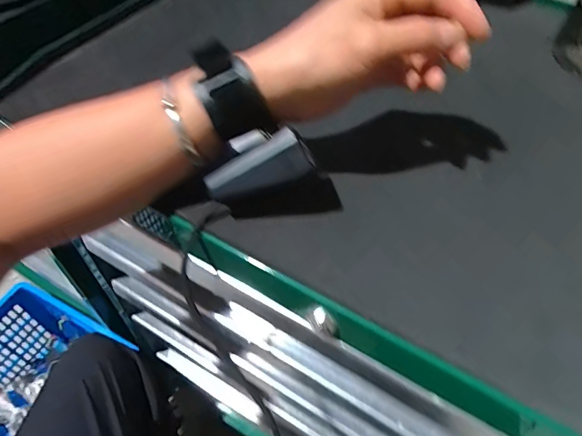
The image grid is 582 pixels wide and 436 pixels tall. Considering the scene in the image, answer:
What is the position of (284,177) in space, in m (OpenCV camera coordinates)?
(-0.004, -0.026, 0.283)

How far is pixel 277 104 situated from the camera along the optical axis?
272mm

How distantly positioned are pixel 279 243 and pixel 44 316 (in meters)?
1.011

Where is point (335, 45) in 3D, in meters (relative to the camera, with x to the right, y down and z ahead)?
(0.026, -0.102, 0.259)

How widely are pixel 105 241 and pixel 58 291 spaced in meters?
0.598

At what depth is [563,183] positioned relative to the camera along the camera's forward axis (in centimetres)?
34.8

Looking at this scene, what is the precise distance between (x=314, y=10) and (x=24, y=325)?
1.140 m

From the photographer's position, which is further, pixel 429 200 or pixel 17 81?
pixel 17 81

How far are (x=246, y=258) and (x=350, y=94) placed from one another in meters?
0.128

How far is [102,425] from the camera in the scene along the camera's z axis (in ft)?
2.228

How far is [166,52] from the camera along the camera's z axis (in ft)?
1.532

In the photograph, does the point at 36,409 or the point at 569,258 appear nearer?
the point at 569,258

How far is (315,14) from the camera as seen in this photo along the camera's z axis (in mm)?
268

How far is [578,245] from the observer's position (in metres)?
0.321

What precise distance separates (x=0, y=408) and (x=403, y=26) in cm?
121.3

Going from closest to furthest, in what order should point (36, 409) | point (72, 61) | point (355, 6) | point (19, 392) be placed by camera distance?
point (355, 6) < point (72, 61) < point (36, 409) < point (19, 392)

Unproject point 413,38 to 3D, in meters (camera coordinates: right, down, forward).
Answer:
(0.070, -0.103, 0.252)

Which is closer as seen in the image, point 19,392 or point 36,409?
point 36,409

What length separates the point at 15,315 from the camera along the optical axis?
1061 mm

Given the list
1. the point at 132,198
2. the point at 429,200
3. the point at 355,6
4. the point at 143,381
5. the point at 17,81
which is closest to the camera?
the point at 355,6

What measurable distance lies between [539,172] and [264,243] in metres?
0.230

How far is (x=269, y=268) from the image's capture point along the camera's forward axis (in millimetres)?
296

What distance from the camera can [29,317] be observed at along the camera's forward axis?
1097 millimetres
